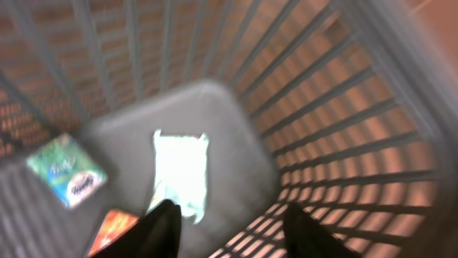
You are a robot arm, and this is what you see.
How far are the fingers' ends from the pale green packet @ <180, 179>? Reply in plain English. The pale green packet @ <180, 179> sits 24.9 centimetres from the gripper's fingertips.
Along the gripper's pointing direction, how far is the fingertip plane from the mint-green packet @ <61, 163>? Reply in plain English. Ignoring sideways offset, the mint-green packet @ <61, 163> is ahead of the fingertips along the approach axis by 15.0 centimetres.
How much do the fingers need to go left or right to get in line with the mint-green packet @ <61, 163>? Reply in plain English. The lateral shift required before the jaws line up with the mint-green packet @ <61, 163> is 19.4 centimetres left.
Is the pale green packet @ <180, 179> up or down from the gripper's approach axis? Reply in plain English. In the tool frame, the vertical direction toward the pale green packet @ <180, 179> is down.
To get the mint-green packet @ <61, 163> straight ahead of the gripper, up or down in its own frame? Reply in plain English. To aim directly at the mint-green packet @ <61, 163>, the end effector must shift, in its own frame, down.
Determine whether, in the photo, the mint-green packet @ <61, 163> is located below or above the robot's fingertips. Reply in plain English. The mint-green packet @ <61, 163> appears above the robot's fingertips in the photo.
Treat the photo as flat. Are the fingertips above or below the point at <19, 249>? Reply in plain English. In the photo, the fingertips are above the point at <19, 249>.
